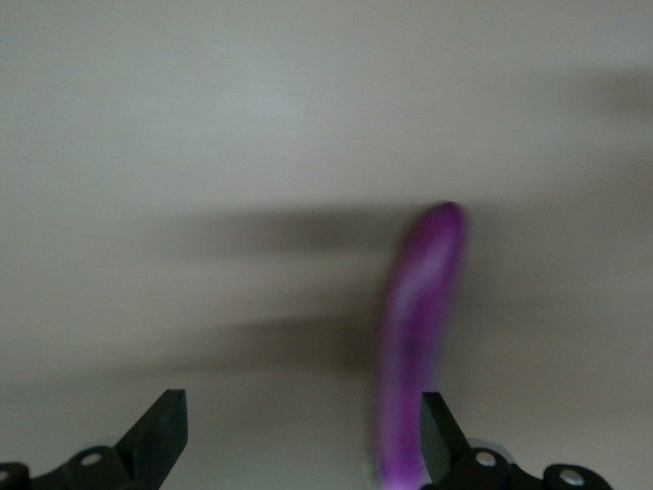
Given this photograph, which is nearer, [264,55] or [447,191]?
[264,55]

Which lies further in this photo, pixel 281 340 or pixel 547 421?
pixel 547 421

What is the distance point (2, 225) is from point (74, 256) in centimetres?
4.4

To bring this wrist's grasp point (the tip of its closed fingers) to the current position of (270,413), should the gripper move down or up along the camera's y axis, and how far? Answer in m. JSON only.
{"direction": "down", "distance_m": 0.055}

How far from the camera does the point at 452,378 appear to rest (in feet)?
0.956

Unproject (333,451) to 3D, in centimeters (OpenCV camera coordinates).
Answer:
(0.3, 15.1, 29.4)

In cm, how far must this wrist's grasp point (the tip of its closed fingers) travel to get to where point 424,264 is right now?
11.0

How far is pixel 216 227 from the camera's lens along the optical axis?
0.250m

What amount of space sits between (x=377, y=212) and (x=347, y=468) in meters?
0.194

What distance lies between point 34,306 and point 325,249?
0.189m

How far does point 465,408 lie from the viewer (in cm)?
29.9

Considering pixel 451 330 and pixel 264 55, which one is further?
pixel 451 330

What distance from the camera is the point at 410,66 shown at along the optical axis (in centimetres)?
24.2

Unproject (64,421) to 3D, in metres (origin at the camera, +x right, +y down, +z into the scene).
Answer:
(-0.180, 0.117, 0.266)

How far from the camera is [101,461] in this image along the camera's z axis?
102 mm

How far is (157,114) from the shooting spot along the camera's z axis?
0.232m

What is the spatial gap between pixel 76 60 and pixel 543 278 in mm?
329

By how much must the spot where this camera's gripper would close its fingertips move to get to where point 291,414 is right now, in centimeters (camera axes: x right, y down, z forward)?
(-1.7, 5.7, 11.9)

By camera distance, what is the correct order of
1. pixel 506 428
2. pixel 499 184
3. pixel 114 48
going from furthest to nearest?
pixel 506 428 → pixel 499 184 → pixel 114 48

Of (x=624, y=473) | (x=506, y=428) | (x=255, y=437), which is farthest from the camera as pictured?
(x=624, y=473)

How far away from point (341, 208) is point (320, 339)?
3.58 inches

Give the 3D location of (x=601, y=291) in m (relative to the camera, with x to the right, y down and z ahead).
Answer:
(0.201, 0.031, 0.289)

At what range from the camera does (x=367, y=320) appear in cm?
27.4

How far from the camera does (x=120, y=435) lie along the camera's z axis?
273mm

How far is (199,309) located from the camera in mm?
260

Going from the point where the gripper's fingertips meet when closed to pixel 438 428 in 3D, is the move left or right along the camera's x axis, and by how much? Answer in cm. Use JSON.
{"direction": "right", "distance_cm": 4.4}

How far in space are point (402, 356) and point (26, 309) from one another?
0.239 m
